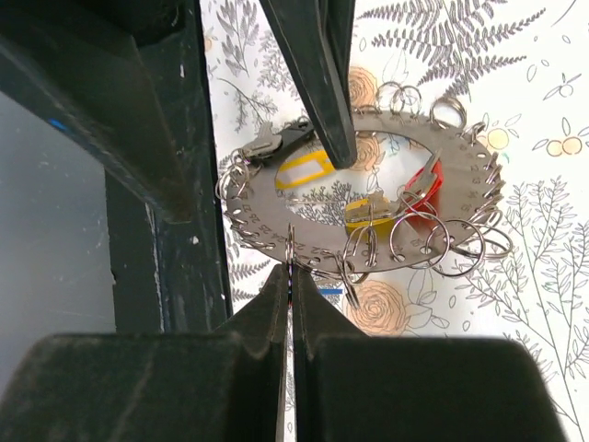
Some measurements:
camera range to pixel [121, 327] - 0.320 m.
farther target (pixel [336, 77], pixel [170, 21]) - Pixel [170, 21].
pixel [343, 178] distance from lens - 0.248 m.
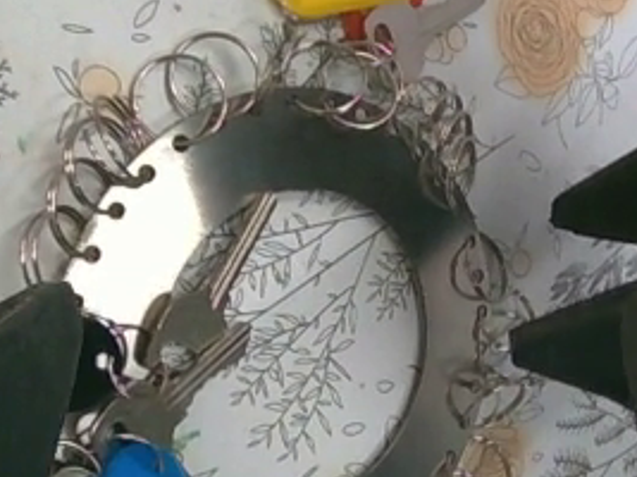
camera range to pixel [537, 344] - 0.243 m.
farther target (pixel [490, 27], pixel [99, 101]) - Pixel [490, 27].
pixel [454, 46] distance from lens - 0.283 m.
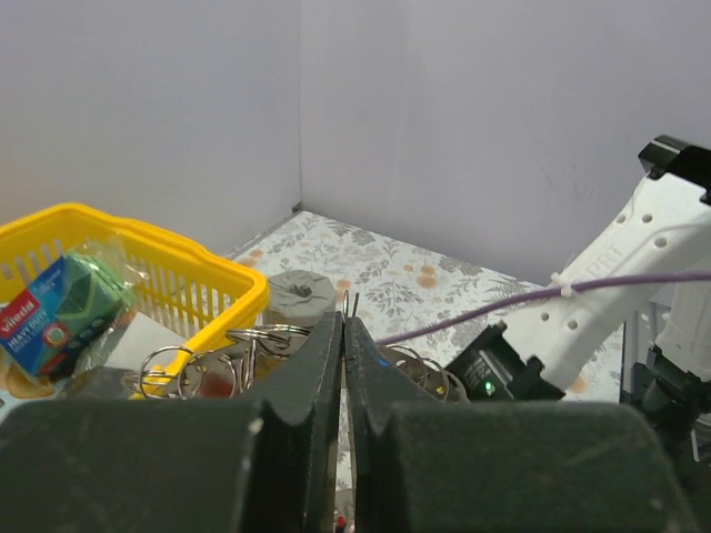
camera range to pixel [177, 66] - 0.657 m.
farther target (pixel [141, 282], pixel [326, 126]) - Pixel [326, 126].
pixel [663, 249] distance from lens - 0.303 m.
